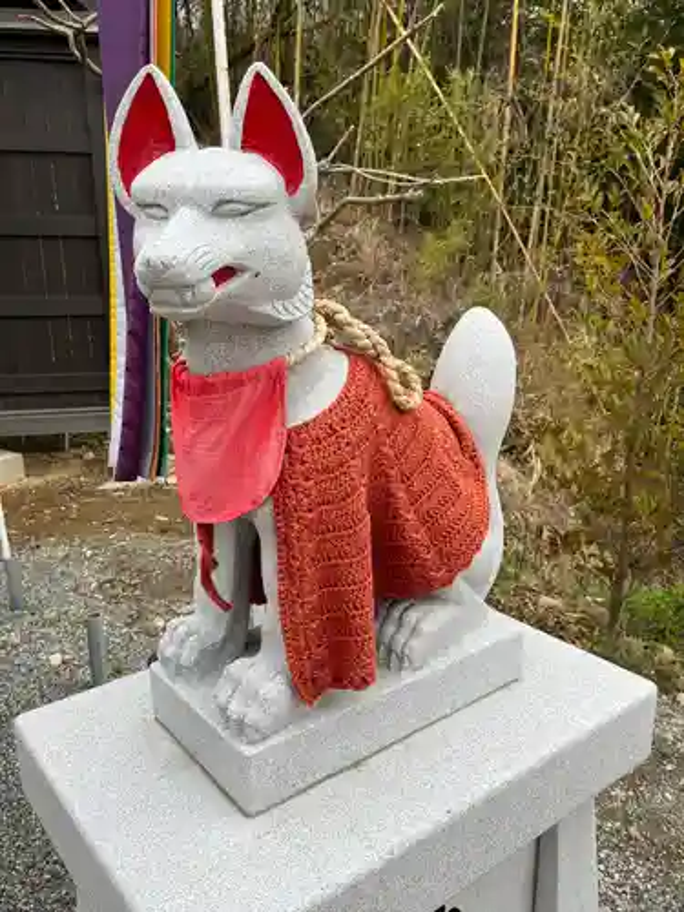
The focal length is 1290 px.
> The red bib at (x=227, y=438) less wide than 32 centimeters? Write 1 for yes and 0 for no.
1
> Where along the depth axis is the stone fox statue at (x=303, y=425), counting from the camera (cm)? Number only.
111.7
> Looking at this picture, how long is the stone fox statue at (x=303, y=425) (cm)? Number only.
57.0
